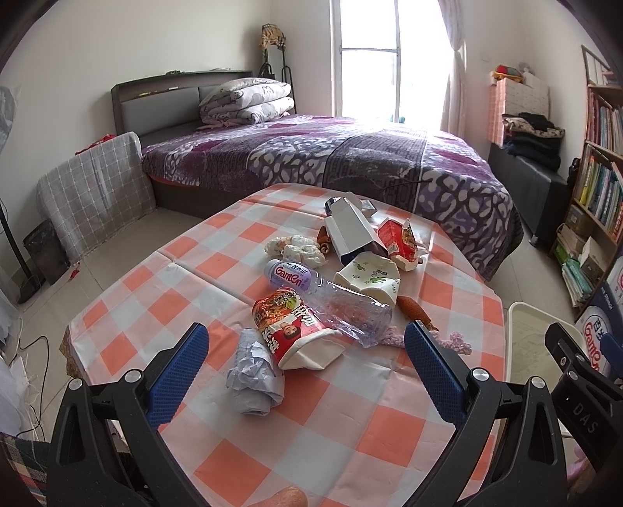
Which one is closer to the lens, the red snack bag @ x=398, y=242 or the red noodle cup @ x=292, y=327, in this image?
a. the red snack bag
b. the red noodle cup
b. the red noodle cup
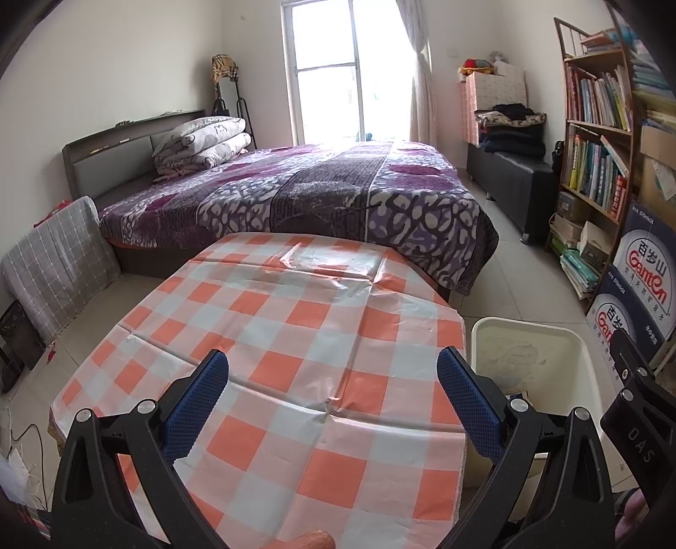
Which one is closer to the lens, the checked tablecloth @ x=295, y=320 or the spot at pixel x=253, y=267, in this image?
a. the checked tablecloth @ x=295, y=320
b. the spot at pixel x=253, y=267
a. the checked tablecloth @ x=295, y=320
